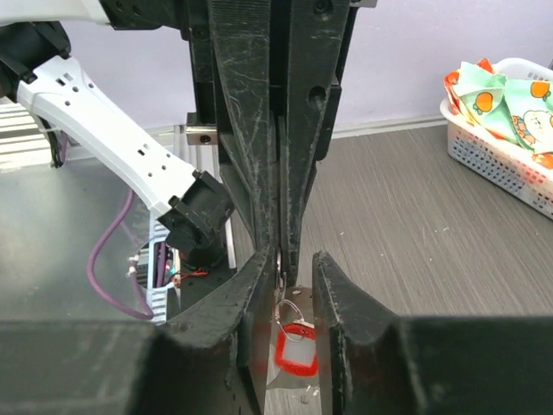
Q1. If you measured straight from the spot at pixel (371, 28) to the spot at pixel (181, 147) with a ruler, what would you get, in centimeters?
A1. They're about 41 cm apart.

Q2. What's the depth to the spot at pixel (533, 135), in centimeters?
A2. Looks like 61 cm.

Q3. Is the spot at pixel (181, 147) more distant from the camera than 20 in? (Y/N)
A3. Y

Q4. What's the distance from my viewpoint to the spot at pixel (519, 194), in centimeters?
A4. That's 62 cm.

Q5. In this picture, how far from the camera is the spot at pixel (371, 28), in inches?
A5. About 27 in from the camera.

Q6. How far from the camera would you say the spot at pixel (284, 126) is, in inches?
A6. Maybe 6 in.

